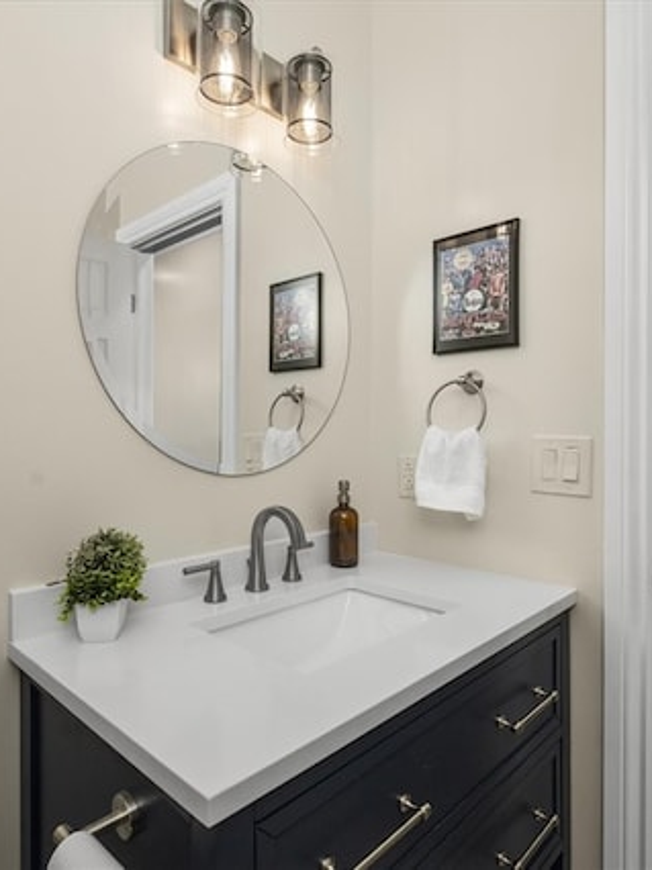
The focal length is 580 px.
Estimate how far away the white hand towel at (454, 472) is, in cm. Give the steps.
Edges: (471, 427), (471, 519)
True size ≈ 21.6 cm
Size in the image = 519 − 427 = 92 px
Distance from the camera = focal length × true size ÷ size in the image = 580 × 21.6 ÷ 92 = 136.2 cm
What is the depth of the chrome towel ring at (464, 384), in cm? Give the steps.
Edges: (426, 405), (487, 405)
True size ≈ 14.7 cm
Size in the image = 487 − 426 = 61 px
Distance from the camera = focal length × true size ÷ size in the image = 580 × 14.7 ÷ 61 = 139.8 cm
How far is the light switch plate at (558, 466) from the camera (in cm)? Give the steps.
Edges: (562, 436), (562, 495)
True size ≈ 12.9 cm
Size in the image = 495 − 436 = 59 px
Distance from the camera = focal length × true size ÷ size in the image = 580 × 12.9 ÷ 59 = 126.8 cm
